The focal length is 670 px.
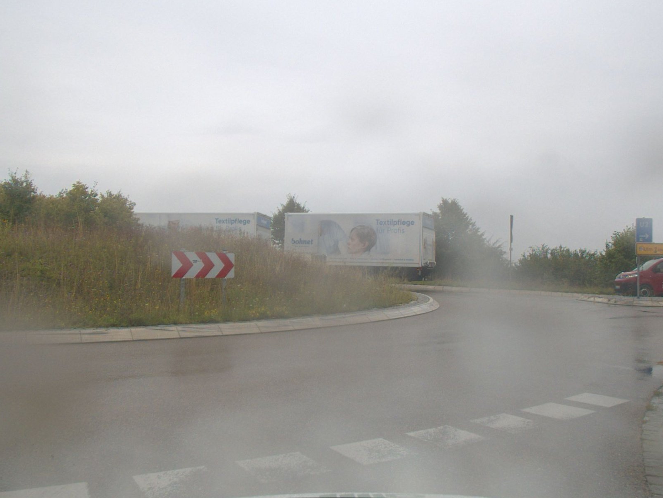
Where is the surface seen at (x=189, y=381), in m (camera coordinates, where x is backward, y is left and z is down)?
(-7.70, 1.62, 1.44)

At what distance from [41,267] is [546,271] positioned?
33.9 meters

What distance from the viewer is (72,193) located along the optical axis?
66.1 feet

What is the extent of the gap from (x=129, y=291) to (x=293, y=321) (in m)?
3.31

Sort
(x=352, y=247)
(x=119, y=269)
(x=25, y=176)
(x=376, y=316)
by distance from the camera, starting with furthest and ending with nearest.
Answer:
(x=352, y=247), (x=25, y=176), (x=376, y=316), (x=119, y=269)

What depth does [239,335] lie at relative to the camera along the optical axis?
38.4 ft

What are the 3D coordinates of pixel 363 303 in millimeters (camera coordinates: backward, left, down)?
(-16041, -758, 1251)

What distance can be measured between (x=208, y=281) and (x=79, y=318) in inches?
119

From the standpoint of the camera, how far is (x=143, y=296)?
13294 mm

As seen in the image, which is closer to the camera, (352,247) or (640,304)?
(640,304)

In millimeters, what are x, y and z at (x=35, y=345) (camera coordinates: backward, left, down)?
(-10119, 4451, 1388)

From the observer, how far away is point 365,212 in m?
33.3

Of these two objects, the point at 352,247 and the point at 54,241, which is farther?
the point at 352,247

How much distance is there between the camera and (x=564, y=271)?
44.6 meters

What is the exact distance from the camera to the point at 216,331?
11.6m

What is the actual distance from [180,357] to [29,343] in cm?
260

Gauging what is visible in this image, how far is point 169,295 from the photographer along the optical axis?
1339 centimetres

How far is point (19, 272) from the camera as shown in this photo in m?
14.2

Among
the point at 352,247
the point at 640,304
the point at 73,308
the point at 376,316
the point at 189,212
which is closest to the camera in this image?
the point at 73,308

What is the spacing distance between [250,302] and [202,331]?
2517 millimetres

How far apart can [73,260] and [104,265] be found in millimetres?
690

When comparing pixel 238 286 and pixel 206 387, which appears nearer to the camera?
pixel 206 387

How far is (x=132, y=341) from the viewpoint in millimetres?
10757
